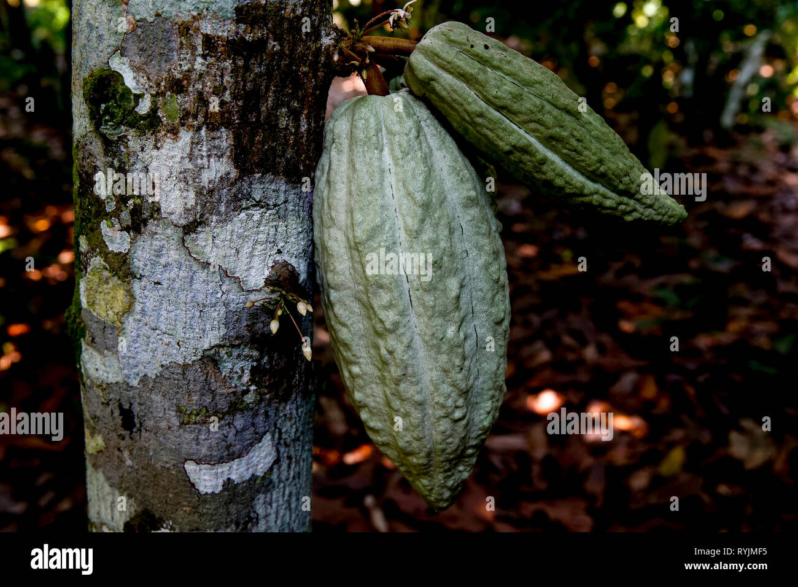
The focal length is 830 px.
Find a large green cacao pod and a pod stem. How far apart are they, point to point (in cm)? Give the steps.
Large green cacao pod: at (425, 313), depth ≈ 39.6 cm
Pod stem: at (390, 45), depth ≈ 40.5 cm
Offset in the image plane ≈ 13.1 cm
Depth offset = 40.5 - 39.6 = 0.9 cm
Straight-line distance = sqrt(offset in the image plane^2 + depth offset^2) = sqrt(13.1^2 + 0.9^2) = 13.1 cm
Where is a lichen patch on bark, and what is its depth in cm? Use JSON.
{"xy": [231, 468], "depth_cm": 41.1}
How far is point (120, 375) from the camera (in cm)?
40.4
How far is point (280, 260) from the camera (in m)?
0.40
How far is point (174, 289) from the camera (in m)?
0.38
